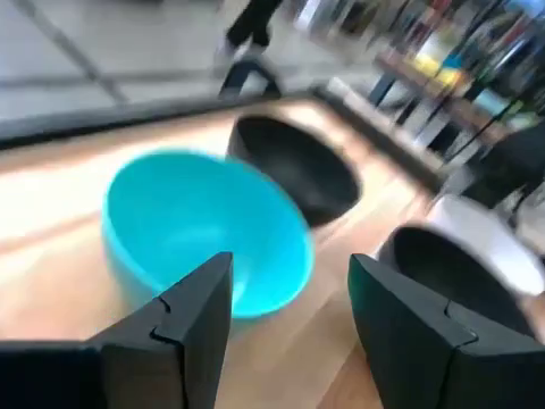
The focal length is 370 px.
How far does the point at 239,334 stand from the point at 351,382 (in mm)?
104

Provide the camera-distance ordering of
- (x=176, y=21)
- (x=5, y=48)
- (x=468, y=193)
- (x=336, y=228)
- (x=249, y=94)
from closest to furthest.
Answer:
(x=336, y=228) < (x=249, y=94) < (x=468, y=193) < (x=5, y=48) < (x=176, y=21)

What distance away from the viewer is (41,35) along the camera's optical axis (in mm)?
2084

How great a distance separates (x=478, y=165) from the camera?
2.215ft

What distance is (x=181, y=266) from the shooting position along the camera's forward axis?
294mm

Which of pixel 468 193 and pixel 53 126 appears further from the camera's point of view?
pixel 468 193

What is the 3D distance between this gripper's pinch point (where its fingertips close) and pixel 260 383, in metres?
0.192

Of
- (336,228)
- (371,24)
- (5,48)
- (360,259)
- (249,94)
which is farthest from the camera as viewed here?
(371,24)

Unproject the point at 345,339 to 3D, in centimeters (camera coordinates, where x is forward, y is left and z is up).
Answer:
(33.5, -6.7, -12.3)

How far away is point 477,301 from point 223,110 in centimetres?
39.4

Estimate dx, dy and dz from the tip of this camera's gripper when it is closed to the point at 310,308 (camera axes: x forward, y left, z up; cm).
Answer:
(23.2, -2.8, -7.6)

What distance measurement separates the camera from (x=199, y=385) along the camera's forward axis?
7.4 centimetres

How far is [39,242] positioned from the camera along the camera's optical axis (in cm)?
26.3

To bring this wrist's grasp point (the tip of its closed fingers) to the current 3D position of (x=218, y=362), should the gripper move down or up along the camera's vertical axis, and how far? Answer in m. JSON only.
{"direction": "down", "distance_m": 0.019}

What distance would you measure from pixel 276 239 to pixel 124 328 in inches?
9.77

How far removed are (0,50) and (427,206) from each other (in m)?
2.176

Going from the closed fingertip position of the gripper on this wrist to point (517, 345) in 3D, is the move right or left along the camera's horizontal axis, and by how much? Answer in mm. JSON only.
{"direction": "right", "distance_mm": 31}

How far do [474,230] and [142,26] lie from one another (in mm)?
2982

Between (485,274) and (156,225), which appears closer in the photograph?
(156,225)

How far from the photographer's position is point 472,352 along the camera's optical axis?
0.182ft

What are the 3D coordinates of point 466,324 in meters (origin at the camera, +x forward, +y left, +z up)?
(0.065, -0.034, -0.021)

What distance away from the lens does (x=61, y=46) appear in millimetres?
2107

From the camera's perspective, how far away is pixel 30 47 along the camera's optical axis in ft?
6.419

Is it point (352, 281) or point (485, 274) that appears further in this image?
point (485, 274)

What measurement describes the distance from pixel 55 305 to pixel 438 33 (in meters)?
2.130

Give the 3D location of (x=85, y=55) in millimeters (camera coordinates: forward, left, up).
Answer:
(2159, 1116, 891)

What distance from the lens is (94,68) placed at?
82.54 inches
